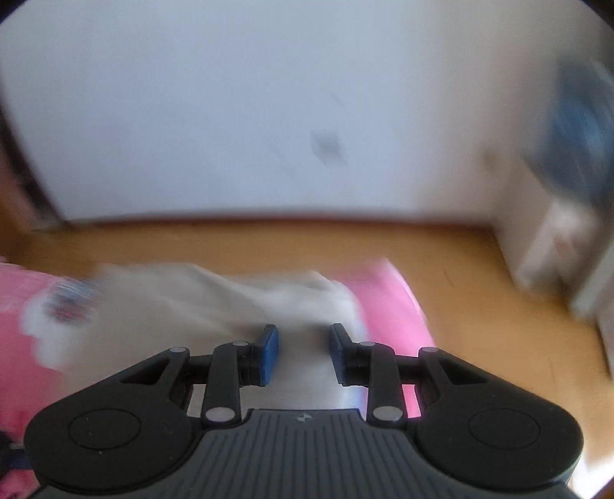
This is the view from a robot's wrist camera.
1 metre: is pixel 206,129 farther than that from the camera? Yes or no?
No
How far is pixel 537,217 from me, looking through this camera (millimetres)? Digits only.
694
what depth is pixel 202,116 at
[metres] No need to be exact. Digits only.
0.75
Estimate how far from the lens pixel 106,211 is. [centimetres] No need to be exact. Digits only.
112
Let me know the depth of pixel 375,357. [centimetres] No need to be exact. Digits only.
9
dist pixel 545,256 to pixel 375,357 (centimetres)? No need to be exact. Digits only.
93
